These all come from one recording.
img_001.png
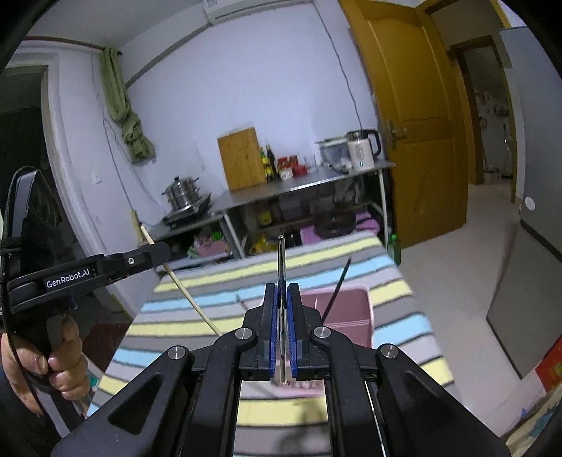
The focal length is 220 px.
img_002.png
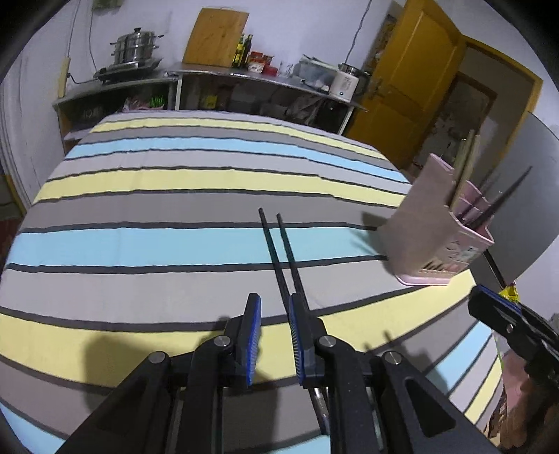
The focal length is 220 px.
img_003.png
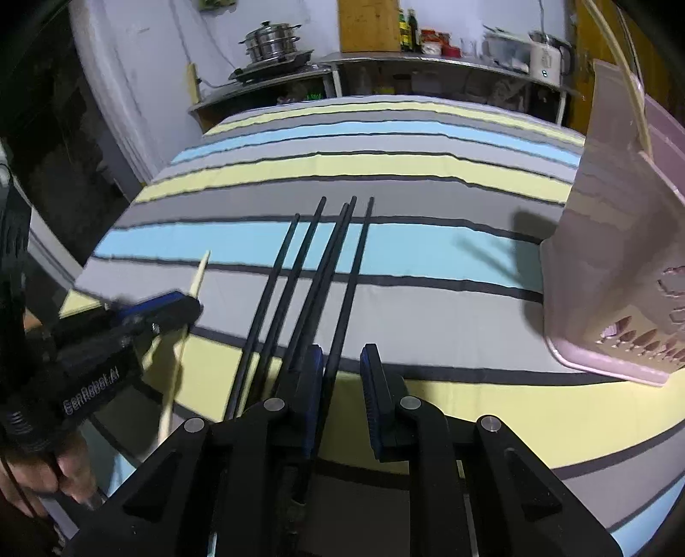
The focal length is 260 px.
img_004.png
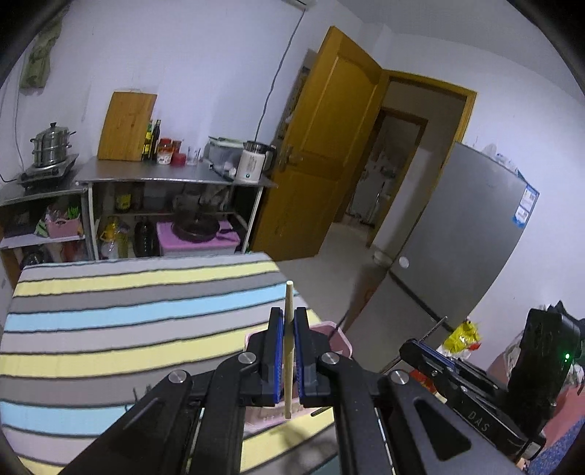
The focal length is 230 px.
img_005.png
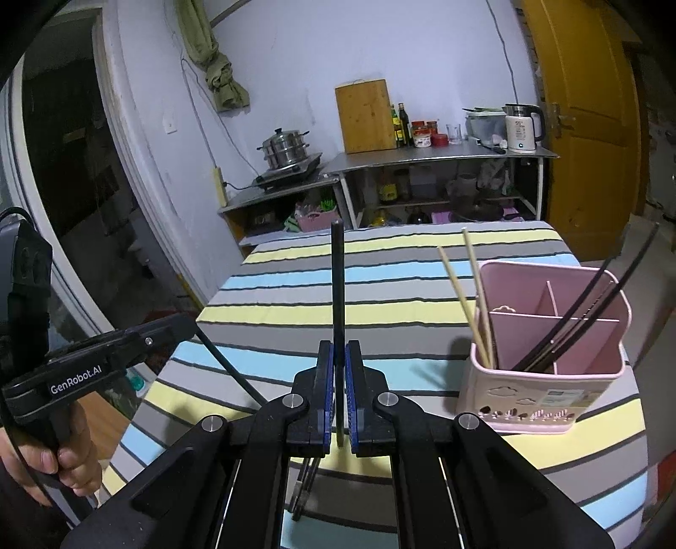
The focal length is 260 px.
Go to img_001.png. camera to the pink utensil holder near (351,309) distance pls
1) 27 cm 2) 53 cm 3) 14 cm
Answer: 1
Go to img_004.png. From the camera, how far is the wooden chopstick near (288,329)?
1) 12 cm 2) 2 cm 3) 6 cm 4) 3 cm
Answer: 1
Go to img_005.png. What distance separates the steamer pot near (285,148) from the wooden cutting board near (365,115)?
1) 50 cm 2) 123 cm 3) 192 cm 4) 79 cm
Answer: 1
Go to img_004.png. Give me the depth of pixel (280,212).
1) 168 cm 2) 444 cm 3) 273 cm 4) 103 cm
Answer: 1
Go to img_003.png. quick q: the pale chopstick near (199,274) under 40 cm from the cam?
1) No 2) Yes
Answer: 2
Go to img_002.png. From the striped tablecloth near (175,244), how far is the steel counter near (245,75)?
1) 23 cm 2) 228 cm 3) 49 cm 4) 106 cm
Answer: 4
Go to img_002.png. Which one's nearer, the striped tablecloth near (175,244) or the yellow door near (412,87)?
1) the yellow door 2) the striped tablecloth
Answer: 2
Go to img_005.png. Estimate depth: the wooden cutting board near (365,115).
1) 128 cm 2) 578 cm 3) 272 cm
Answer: 1
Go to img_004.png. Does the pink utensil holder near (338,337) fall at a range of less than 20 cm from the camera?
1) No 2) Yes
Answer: 1
